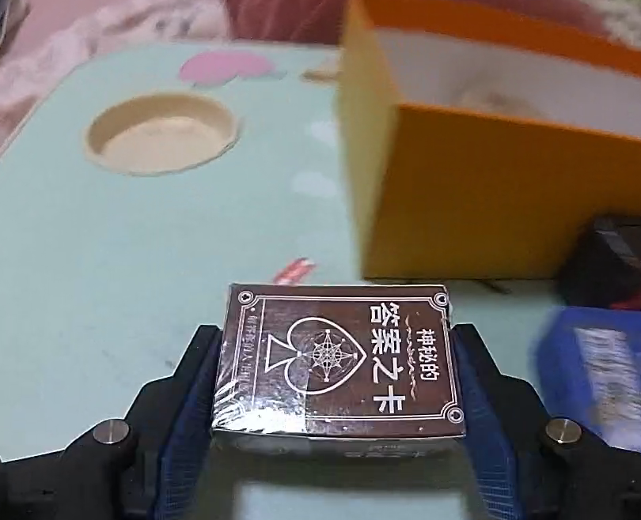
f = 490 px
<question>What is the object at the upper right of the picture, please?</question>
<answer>An open orange-yellow box.</answer>
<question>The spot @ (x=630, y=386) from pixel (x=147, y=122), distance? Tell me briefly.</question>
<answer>Roughly 23.7 centimeters.</answer>
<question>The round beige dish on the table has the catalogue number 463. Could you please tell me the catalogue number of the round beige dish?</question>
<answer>The catalogue number of the round beige dish is 463.</answer>
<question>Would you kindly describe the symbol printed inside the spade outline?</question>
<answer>It is a white, star-like geometric design with small circles around it.</answer>
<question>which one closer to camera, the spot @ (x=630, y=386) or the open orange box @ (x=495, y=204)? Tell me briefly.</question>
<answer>That would be the spot @ (x=630, y=386).</answer>
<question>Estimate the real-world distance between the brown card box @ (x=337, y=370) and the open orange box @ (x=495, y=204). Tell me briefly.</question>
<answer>About 7.3 centimeters.</answer>
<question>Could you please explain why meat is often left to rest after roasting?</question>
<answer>Resting lets the juices settle back through the meat, so it stays moist when it is carved.</answer>
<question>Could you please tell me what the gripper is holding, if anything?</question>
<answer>A small dark brown card box.</answer>
